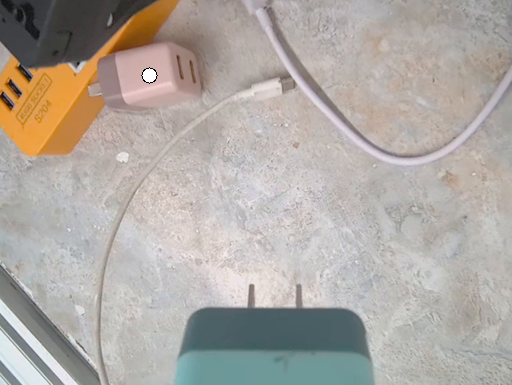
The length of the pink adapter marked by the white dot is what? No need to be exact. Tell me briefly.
around 6 centimetres
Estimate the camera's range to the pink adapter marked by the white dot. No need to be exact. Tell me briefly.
Approximately 25 centimetres.
